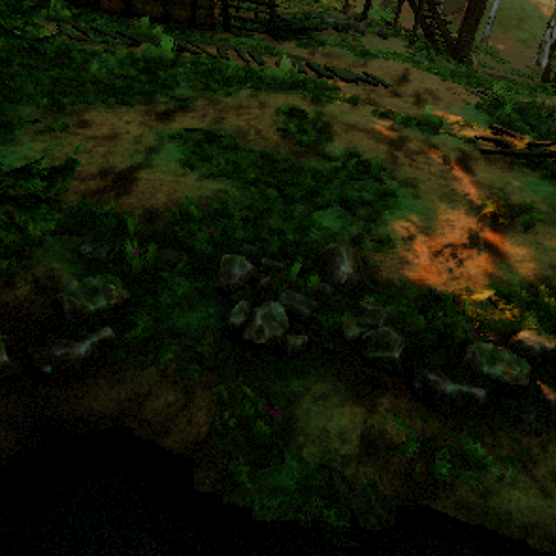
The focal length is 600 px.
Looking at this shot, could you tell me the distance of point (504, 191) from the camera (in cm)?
815

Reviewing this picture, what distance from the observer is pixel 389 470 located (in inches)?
164

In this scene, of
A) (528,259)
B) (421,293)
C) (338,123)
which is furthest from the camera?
(338,123)

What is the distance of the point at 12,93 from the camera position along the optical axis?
26.7 feet

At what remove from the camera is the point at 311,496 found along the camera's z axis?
392cm

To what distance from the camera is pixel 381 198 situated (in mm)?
7538

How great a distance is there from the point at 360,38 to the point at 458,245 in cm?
1416

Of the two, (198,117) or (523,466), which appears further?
(198,117)

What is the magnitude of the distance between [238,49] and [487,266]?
30.9 ft

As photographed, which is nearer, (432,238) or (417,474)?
(417,474)

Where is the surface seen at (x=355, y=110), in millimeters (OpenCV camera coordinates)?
(1336, -2829, 10593)

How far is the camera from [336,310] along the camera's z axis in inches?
204

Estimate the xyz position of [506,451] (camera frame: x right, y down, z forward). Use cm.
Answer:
(175, 133, 448)

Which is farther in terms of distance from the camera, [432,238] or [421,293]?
[432,238]

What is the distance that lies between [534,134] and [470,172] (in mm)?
3688

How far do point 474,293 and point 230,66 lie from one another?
6.59 m

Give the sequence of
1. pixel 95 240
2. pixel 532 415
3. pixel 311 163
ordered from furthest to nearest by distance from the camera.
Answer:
pixel 311 163 → pixel 95 240 → pixel 532 415

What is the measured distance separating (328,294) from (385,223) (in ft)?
7.01

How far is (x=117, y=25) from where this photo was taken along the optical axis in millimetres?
13500

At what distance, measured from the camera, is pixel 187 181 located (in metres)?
6.97

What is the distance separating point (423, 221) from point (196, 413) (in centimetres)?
410

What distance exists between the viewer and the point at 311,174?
7.62 metres

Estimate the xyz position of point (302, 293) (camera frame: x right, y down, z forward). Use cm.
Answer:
(22, 14, 515)
